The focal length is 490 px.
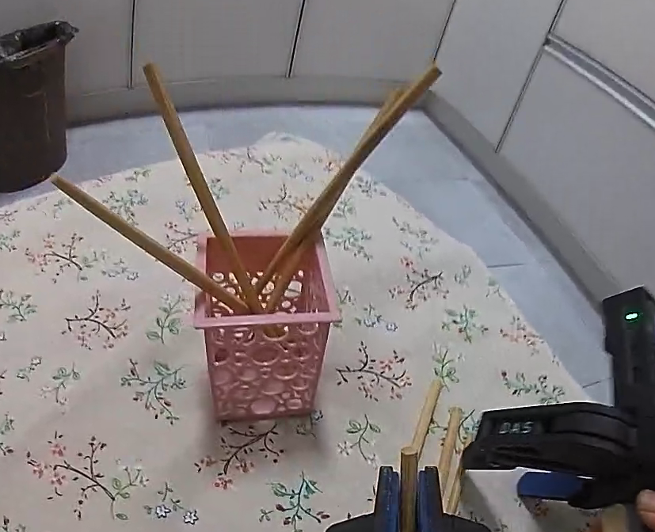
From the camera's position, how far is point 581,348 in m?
0.79

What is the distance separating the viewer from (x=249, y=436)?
0.30m

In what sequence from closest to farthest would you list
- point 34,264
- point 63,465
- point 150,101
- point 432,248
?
point 63,465
point 34,264
point 432,248
point 150,101

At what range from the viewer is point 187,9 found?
100.9 centimetres

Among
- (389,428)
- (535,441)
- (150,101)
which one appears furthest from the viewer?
(150,101)

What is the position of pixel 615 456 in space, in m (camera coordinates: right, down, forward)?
(0.114, 0.073, 0.158)

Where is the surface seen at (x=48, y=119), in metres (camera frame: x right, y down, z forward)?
(-0.584, -0.329, 0.866)

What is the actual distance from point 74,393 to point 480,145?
43.13 inches

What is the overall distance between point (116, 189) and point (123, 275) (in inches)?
4.71

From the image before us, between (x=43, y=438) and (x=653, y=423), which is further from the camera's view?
(x=43, y=438)

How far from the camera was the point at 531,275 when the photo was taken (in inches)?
36.10

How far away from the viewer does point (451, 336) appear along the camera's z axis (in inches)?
15.46

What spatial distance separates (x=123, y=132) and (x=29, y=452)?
0.99m

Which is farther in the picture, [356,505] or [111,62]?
[111,62]

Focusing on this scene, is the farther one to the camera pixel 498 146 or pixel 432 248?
pixel 498 146

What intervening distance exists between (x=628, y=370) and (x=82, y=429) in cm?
32.4

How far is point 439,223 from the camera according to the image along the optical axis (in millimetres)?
992

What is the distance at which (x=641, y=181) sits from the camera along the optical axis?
0.73 meters

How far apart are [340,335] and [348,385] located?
0.05 m

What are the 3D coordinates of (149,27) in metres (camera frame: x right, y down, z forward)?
(-0.436, -0.577, 1.007)

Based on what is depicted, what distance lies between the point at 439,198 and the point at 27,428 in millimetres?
944

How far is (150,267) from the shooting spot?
0.39 metres

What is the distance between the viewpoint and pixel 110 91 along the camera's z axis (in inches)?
42.57
